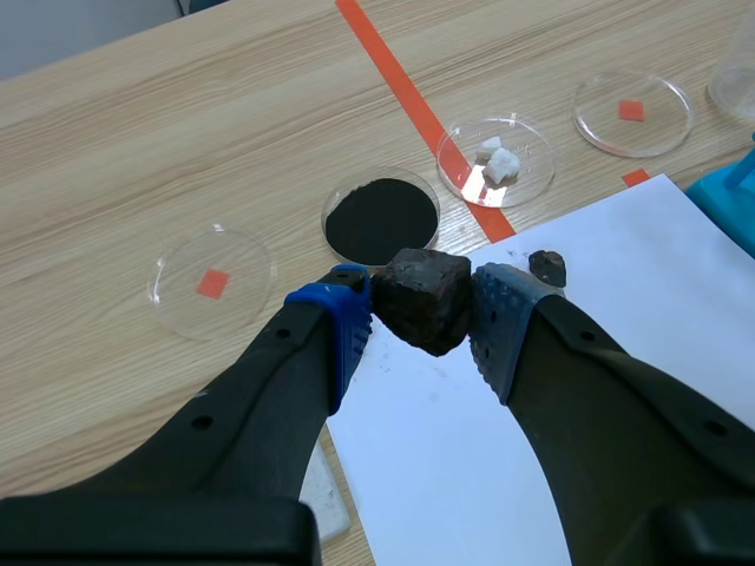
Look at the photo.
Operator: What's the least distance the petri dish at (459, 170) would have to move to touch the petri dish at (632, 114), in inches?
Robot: 1.1
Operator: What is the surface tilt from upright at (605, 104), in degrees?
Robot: 90
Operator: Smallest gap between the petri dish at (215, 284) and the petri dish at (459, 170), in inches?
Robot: 5.7
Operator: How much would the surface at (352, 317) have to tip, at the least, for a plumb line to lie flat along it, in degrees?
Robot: 6
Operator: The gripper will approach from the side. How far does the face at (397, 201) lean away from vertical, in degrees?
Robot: 89
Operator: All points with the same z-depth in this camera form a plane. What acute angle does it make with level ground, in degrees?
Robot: 27
